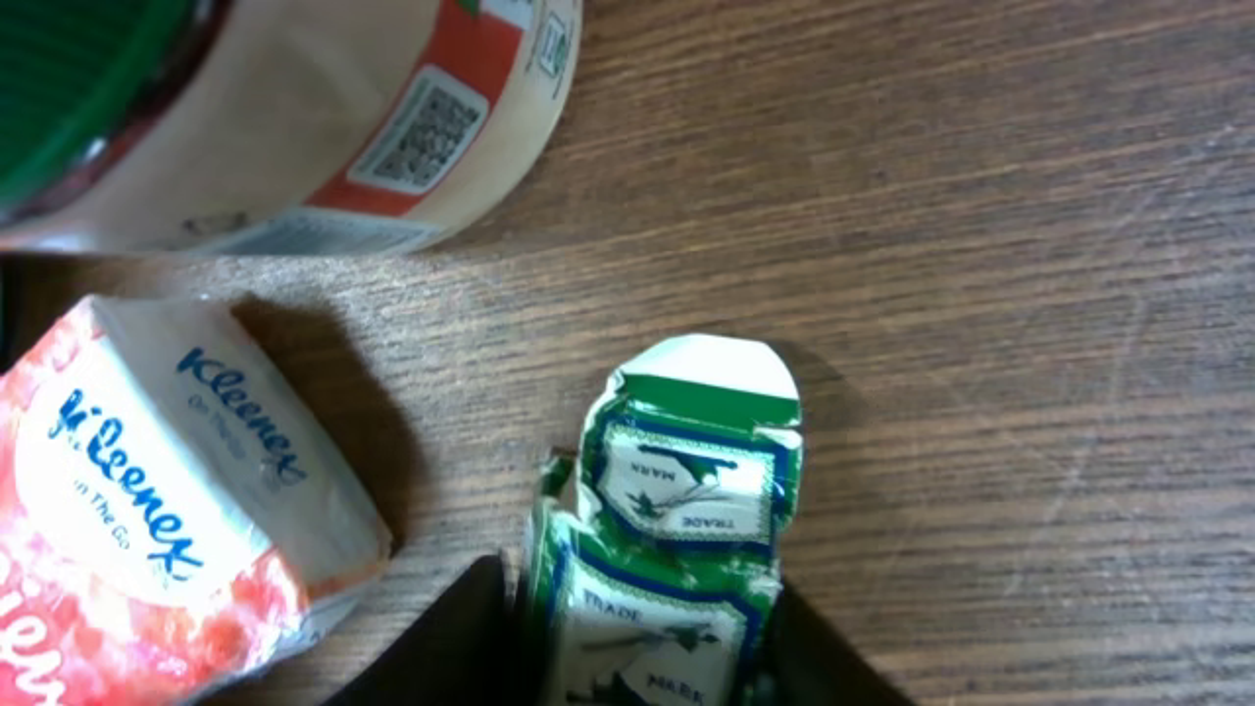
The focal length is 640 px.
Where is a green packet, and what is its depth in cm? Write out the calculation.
Location: (691, 444)
Edge pixels: (584, 430), (800, 455)
Size in pixels = √((800 − 584)² + (455 − 430)²) = 217 px
Physical size ≈ 2.7 cm
Distance = focal length × physical size ÷ size in pixels = 640 × 2.7 ÷ 217 = 8.0 cm
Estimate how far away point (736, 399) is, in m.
0.08
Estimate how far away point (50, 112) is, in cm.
3.7
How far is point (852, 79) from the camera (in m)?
0.09
